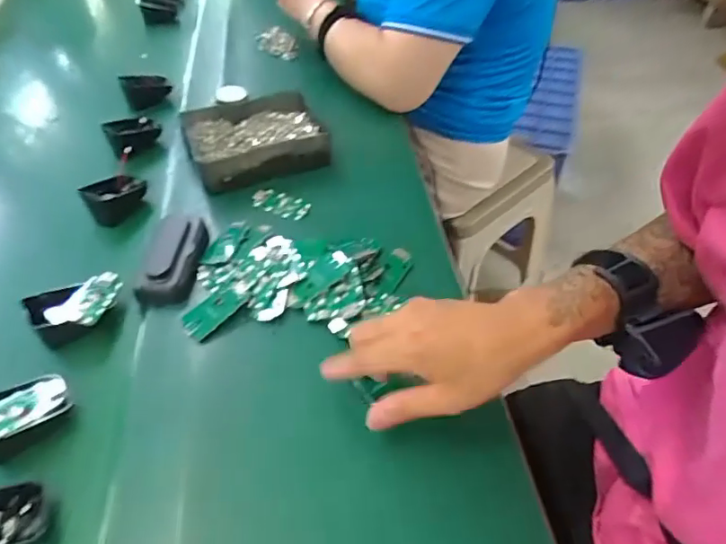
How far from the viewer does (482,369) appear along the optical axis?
1.153 ft

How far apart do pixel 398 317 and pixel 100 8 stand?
156.5 centimetres

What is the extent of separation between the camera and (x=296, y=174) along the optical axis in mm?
612

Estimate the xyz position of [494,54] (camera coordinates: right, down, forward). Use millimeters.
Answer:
(191, -317, 757)

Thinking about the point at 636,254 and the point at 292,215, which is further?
the point at 292,215

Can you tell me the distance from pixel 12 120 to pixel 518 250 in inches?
42.70

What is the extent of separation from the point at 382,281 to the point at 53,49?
1418 mm

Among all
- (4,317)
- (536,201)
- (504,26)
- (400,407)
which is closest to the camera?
(400,407)

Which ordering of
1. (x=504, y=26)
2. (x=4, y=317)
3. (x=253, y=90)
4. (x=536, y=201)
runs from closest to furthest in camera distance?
(x=4, y=317)
(x=504, y=26)
(x=253, y=90)
(x=536, y=201)

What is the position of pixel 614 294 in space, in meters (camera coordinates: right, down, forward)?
(0.176, 0.016, 0.370)

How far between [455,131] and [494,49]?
5.16 inches

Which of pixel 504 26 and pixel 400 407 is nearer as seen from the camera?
pixel 400 407

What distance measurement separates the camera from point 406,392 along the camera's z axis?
36.4cm

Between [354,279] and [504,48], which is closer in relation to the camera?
[354,279]

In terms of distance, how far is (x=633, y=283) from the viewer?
0.377m

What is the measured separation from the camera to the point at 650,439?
0.435 meters

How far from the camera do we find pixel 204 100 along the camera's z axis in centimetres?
111.1

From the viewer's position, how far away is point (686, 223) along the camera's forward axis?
0.363m

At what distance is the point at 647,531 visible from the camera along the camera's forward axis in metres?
0.440

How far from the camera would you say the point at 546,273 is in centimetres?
128.7

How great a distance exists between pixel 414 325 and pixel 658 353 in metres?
0.164

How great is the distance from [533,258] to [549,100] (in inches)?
18.31

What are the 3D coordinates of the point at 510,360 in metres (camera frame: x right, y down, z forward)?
(0.099, 0.059, 0.350)
